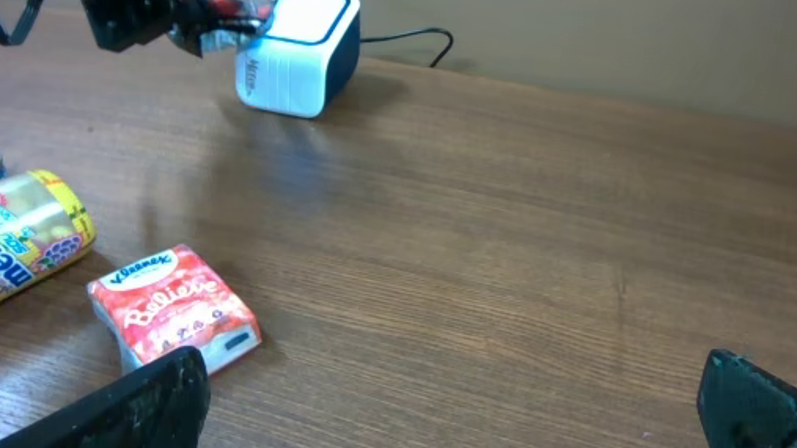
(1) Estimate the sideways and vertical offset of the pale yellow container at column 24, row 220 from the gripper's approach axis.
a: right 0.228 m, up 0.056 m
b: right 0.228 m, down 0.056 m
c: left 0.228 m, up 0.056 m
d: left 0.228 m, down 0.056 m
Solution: d
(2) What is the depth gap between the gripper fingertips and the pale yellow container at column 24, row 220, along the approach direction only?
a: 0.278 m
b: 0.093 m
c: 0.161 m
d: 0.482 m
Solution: c
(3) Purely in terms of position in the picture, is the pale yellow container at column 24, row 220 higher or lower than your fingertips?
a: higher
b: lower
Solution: a
